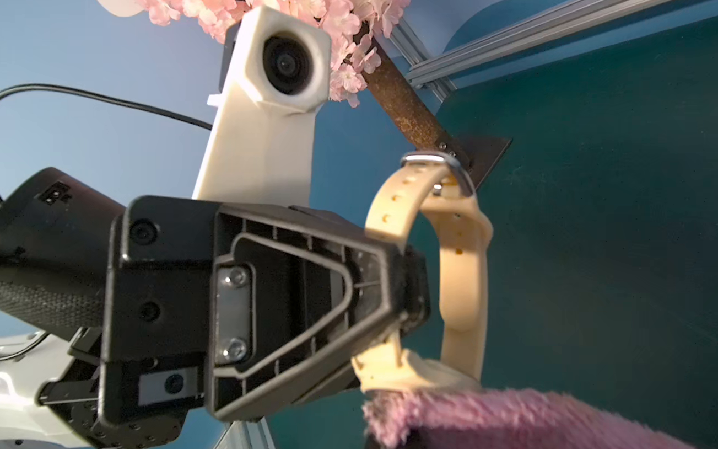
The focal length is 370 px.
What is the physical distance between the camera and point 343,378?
0.12 m

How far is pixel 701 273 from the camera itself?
28.3cm

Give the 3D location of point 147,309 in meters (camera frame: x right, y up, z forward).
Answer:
(-0.073, -0.028, 0.133)

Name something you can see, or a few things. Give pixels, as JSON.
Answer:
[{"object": "looped strap", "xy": [463, 266]}]

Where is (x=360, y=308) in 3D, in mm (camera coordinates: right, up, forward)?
(1, -21, 100)

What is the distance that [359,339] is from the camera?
0.10 m

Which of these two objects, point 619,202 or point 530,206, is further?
point 530,206

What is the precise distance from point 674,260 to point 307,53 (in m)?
0.34

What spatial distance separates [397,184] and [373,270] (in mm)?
24

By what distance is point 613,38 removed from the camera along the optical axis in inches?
20.66

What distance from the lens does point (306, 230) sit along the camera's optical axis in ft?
0.38

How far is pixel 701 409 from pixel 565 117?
0.39 metres

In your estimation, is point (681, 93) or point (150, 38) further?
point (150, 38)

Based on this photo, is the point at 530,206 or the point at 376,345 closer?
the point at 376,345

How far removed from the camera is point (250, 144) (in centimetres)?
15.2

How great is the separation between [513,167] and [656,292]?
0.898 feet

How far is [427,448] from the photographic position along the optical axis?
81 millimetres

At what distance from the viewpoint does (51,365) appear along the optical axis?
0.901 ft
